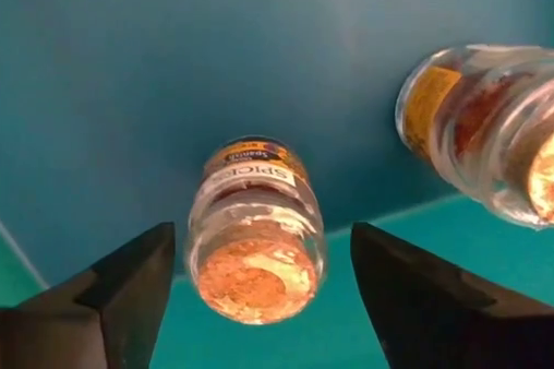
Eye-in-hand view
(1) Is the small round jar located at (255, 254) more than 4 cm distant from the gripper fingertips along a straight line? (Y/N)
Solution: N
(2) Assuming the fingertips can cover 4 cm in a straight line, is the cork lid located at (257, 280) close enough for them to reach? (Y/N)
Solution: Y
